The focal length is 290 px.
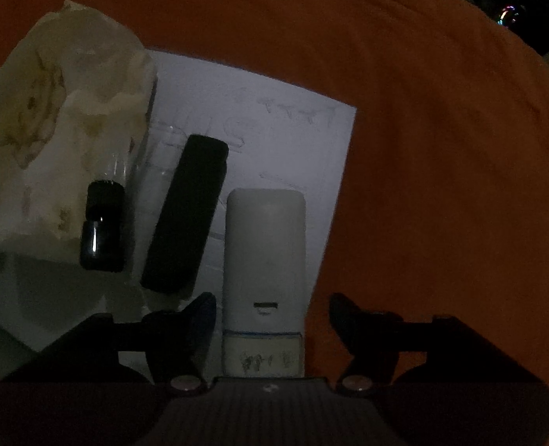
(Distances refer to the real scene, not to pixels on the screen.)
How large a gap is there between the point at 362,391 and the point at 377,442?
1.6 centimetres

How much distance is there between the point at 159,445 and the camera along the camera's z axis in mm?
35

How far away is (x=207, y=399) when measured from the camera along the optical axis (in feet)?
0.16

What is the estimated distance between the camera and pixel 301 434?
0.04 meters

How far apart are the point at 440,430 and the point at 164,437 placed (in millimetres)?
49

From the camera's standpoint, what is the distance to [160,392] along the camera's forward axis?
51mm

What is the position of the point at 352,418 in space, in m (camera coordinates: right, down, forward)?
(0.015, 0.037, 0.044)

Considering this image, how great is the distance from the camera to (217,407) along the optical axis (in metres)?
0.05

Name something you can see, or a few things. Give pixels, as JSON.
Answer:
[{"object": "black bar", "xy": [188, 213]}, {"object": "small dark bottle", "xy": [102, 225]}, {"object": "white remote", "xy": [265, 248]}, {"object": "paper sheet", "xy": [305, 142]}]

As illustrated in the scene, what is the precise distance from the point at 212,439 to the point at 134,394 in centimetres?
2.1

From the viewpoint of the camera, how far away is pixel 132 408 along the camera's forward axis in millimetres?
43

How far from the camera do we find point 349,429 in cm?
4.1

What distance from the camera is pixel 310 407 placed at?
49mm

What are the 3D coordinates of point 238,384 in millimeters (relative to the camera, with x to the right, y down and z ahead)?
(-8, 35, 57)
